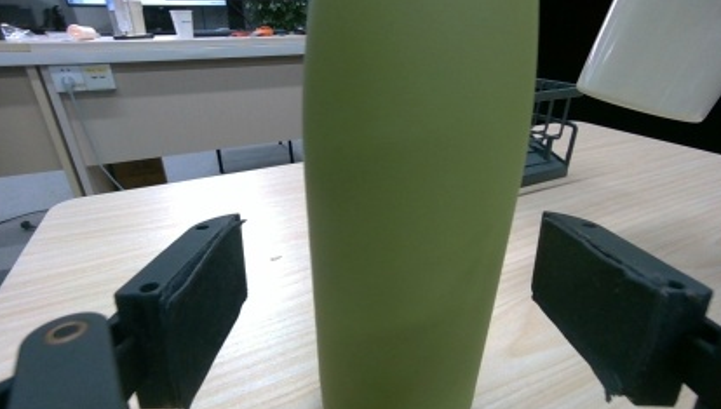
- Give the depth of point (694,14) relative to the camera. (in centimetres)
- 21.3 centimetres from the camera.
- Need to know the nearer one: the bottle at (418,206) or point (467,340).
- Should be the bottle at (418,206).
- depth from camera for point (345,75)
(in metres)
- The camera is 0.092 metres from point (345,75).
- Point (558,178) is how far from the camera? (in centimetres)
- Estimated at 44.3 centimetres.
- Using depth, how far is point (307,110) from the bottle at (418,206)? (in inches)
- Approximately 1.6 inches.
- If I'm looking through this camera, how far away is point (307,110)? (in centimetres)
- It's 10.7 centimetres away.
